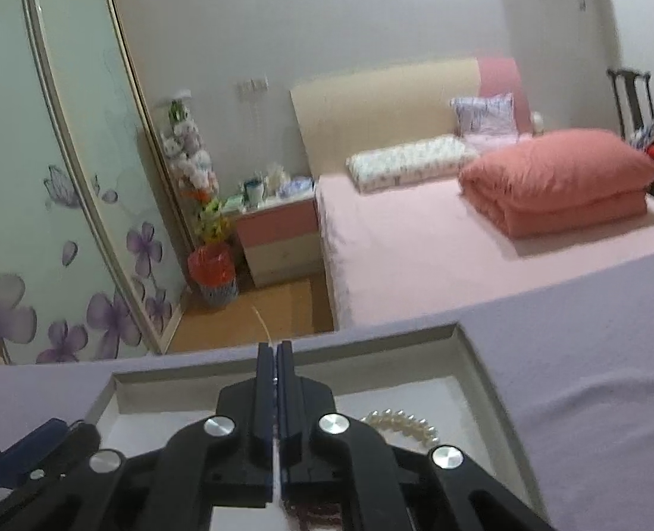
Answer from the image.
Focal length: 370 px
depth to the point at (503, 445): 191 millimeters
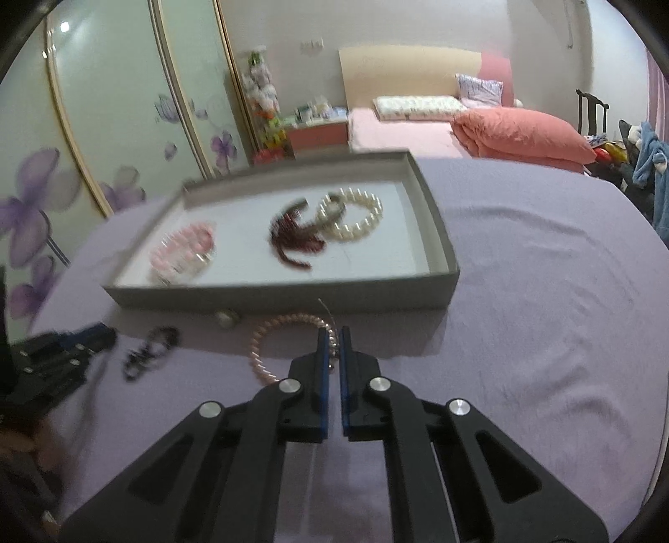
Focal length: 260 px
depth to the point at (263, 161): 1788 millimeters
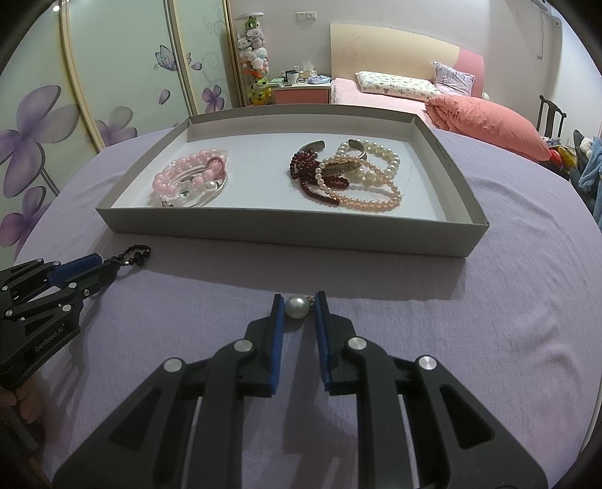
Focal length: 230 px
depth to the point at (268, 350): 73 millimeters
